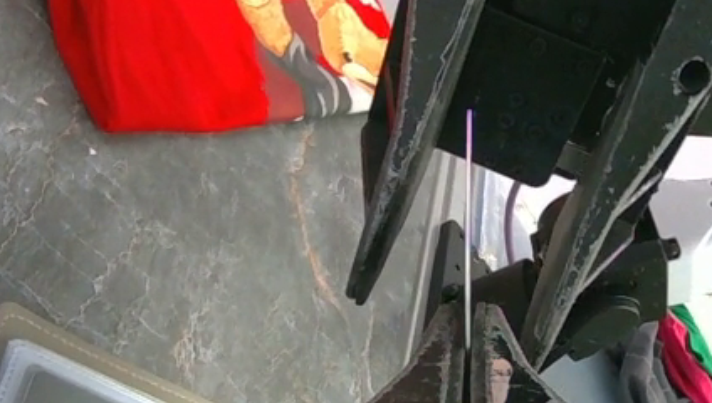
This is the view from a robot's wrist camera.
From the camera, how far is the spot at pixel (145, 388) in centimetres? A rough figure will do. 26
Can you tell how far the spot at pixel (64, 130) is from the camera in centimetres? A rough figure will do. 29
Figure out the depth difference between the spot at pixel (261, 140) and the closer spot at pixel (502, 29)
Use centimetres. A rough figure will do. 20
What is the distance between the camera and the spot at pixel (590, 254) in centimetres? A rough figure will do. 17
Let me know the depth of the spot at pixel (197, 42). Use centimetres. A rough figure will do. 36
